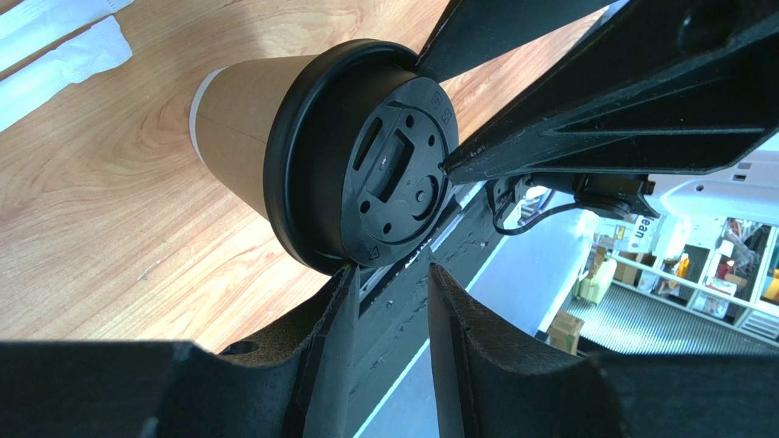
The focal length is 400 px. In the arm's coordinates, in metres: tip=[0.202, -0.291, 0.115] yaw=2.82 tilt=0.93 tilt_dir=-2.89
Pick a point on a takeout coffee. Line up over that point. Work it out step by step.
Takeout coffee: at (239, 119)
Spot straight below the gripper: (384, 268)
Error right in the picture ≈ -0.025 m
Error up in the picture ≈ 0.054 m
Picture right, in the arm's axes = (cos(yaw), sin(yaw)) = (cos(2.82), sin(2.82)) = (-0.949, 0.316)
Picture up, in the arm's axes = (-sin(yaw), cos(yaw)) = (-0.316, -0.949)
Move = error right × picture right + error up × picture up = -0.025 × (-0.949, 0.316) + 0.054 × (-0.316, -0.949) = (0.007, -0.059) m
Target = tip + move = (0.202, -0.291) + (0.007, -0.059) = (0.209, -0.350) m
Distance to move = √(0.007² + (-0.059)²) = 0.059 m
Already lined up (within 0.02 m)? 0.059 ≥ 0.02, so no
